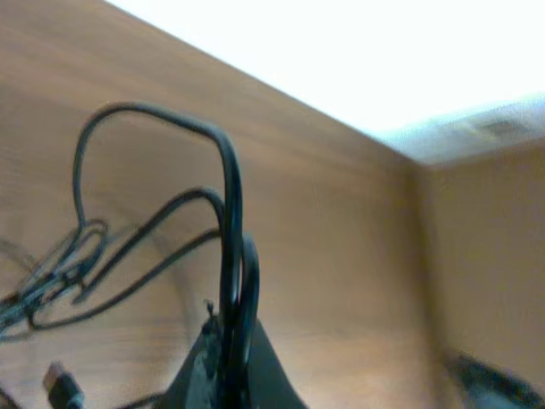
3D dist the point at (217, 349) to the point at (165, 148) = 37.0 cm
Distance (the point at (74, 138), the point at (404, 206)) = 62.4 cm
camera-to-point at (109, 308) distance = 34.8 cm
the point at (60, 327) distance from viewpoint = 31.6 cm
